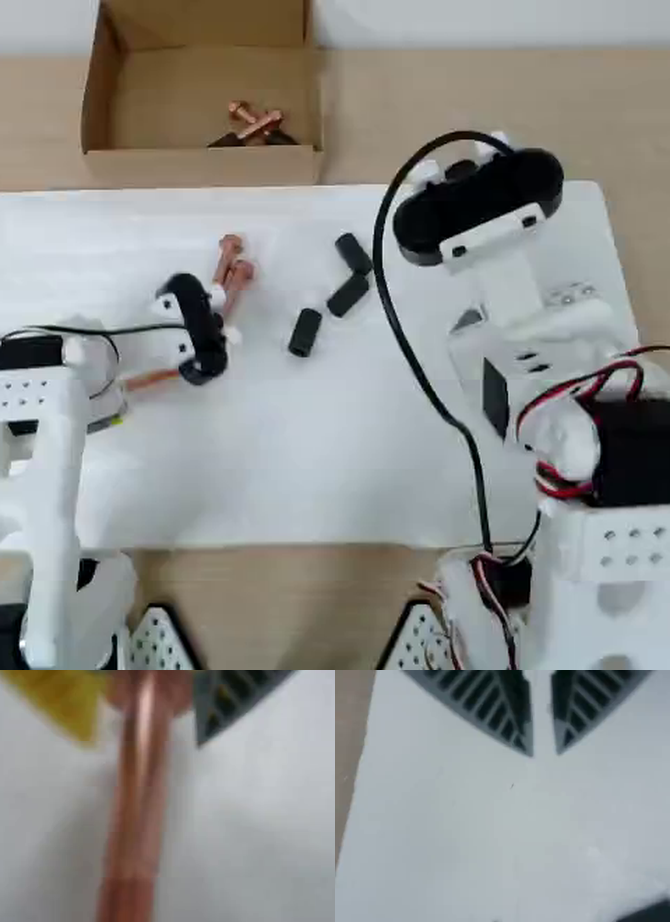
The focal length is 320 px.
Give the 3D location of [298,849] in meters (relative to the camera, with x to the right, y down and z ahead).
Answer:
(0.058, 0.024, 0.141)

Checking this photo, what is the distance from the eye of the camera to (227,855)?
6.05 inches

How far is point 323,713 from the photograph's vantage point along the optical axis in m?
0.12

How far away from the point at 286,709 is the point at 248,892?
0.09 metres

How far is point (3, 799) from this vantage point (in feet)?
0.61

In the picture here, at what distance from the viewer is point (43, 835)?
7.33 inches

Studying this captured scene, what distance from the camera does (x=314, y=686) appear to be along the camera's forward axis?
0.12 meters

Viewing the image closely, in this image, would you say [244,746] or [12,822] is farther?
[12,822]

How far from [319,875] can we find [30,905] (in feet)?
0.57

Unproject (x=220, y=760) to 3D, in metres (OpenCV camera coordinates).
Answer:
(0.023, -0.015, 0.138)

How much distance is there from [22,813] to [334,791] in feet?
0.53

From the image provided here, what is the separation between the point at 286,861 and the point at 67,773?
11.5cm

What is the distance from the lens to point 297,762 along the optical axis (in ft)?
0.42

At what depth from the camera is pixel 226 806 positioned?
0.14 m

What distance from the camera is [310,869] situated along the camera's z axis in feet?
0.47

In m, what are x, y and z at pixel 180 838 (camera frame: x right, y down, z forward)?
(0.006, 0.021, 0.159)

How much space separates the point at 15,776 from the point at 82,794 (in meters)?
0.04

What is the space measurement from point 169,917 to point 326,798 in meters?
0.10

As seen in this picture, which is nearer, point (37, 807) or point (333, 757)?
point (333, 757)

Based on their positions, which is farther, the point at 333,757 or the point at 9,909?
the point at 9,909

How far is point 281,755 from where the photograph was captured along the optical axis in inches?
5.10
